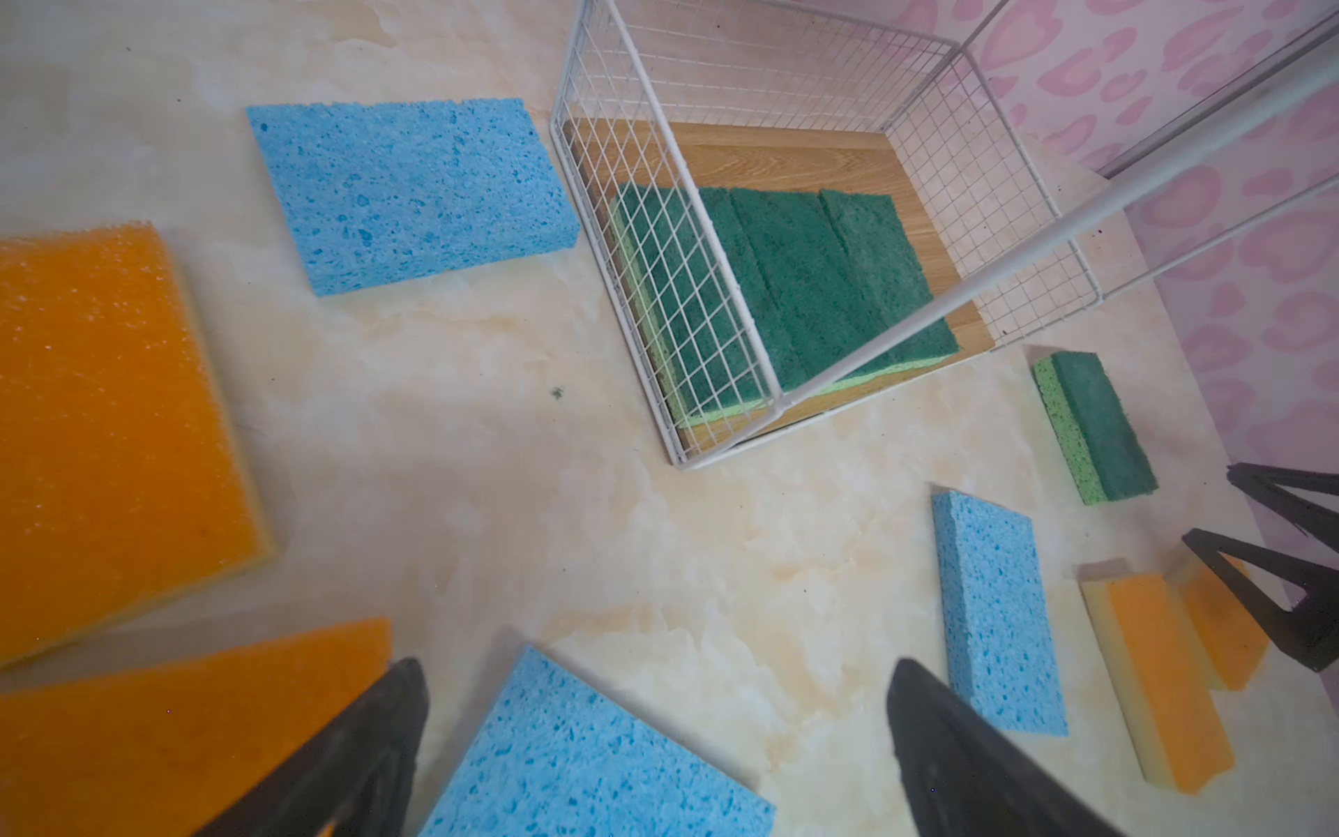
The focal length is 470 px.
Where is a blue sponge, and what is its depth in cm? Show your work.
Pixel: (415, 190)
Opposite edges: (280, 202), (545, 150)
Size in pixels = sqrt((545 - 280)**2 + (202 - 150)**2) = 270 px
Physical size ~ 11.8 cm
Depth = focal length * physical size / size in pixels = 470 * 11.8 / 270 = 20.5 cm
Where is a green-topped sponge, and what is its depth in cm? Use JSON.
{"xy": [1104, 455], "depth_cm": 36.1}
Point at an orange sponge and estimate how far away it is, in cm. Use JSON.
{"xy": [127, 498], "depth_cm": 13.7}
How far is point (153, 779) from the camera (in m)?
0.122
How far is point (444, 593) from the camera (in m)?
0.178
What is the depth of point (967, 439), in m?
0.333
